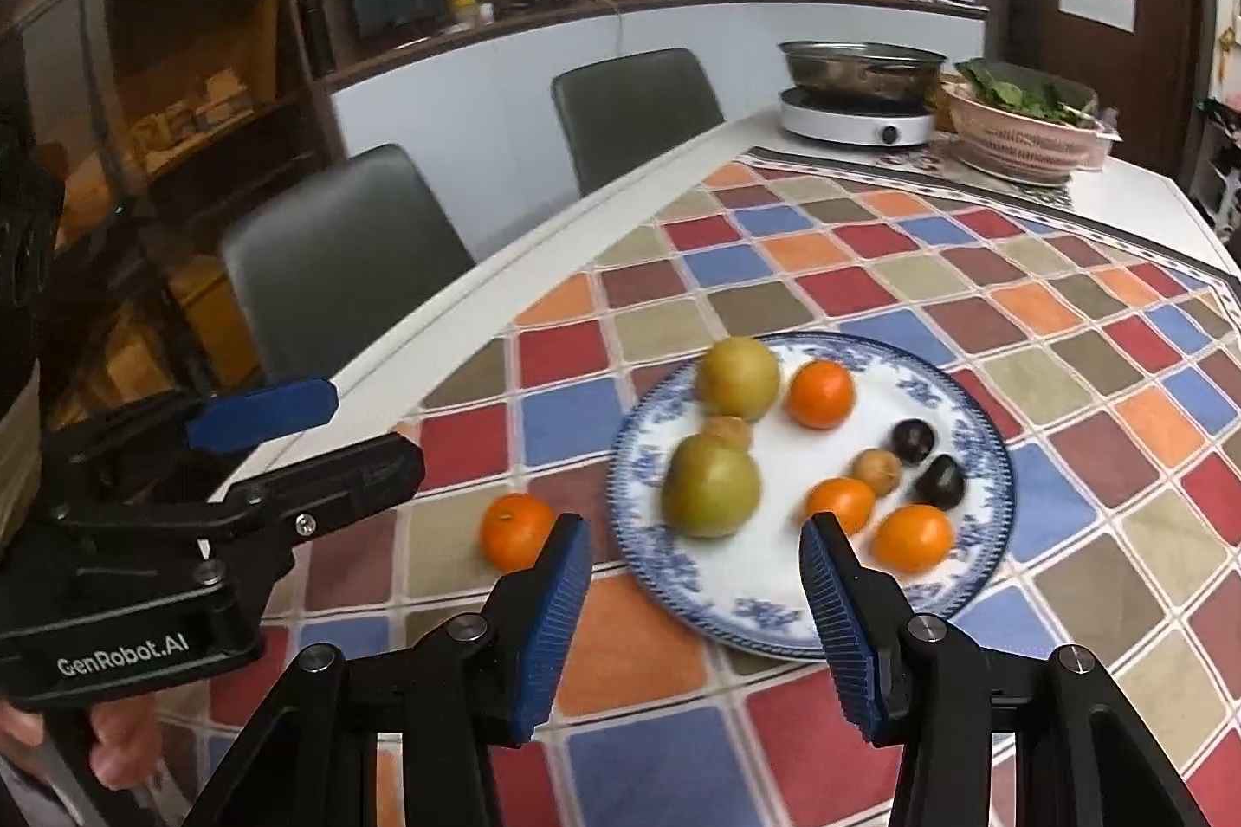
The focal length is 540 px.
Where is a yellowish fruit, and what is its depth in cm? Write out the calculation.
Location: (738, 374)
Endpoints: (698, 370), (779, 385)
Span in the image = √((779 - 698)² + (385 - 370)²) = 82 px
Physical span ≈ 4.5 cm
Distance = focal length · physical span / span in the image = 540 · 4.5 / 82 = 29.6 cm
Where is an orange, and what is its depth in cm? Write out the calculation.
Location: (819, 401)
Endpoints: (813, 427), (831, 361)
Span in the image = √((831 - 813)² + (427 - 361)²) = 68 px
Physical span ≈ 3.8 cm
Distance = focal length · physical span / span in the image = 540 · 3.8 / 68 = 30.2 cm
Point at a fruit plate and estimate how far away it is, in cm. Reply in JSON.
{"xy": [738, 589], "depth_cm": 22.6}
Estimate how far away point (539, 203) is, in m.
1.171
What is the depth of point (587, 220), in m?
0.567
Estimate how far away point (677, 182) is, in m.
0.634
